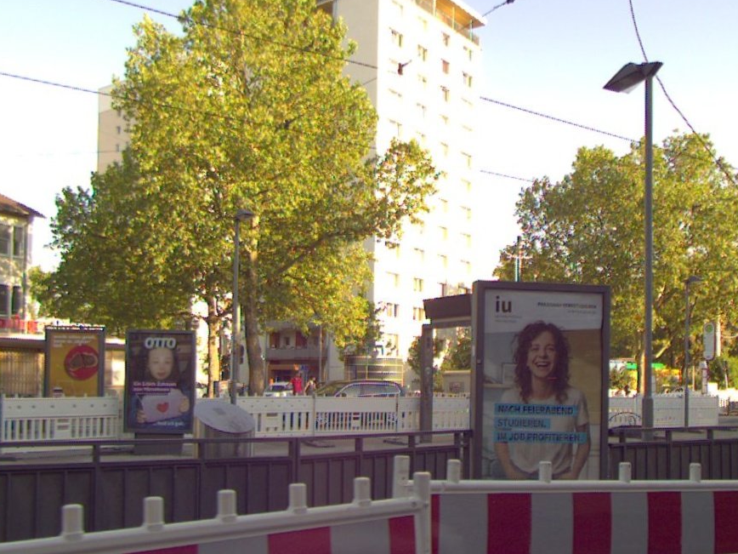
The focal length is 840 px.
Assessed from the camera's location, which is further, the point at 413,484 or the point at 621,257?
the point at 621,257

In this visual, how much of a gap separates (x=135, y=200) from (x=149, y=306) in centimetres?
626

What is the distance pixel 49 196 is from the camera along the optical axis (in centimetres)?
4321

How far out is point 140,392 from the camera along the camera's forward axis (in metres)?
15.5

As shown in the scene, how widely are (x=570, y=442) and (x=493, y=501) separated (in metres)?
0.92

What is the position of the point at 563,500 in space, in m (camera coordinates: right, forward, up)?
(1.83, 7.69, -2.02)

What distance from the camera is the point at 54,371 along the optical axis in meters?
20.5

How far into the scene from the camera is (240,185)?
1362 inches

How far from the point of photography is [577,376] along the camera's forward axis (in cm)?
785

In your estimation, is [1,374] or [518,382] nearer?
[518,382]

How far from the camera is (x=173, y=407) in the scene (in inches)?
609

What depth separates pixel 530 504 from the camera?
766 cm

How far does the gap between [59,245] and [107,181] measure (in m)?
4.82

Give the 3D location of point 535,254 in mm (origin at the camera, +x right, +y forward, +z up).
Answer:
(11985, 60400, 1467)

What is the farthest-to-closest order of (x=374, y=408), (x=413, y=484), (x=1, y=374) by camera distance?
(x=1, y=374)
(x=374, y=408)
(x=413, y=484)

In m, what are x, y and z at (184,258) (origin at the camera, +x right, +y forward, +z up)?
(-8.25, 37.72, 0.76)

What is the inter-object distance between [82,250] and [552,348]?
4308cm

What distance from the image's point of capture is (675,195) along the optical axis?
49.5 m

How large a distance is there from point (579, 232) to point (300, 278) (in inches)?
916

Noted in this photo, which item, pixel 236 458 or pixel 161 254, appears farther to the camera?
pixel 161 254

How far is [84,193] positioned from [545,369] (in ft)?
130

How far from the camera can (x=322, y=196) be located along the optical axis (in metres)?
43.4

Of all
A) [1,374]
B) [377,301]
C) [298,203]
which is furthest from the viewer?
[377,301]
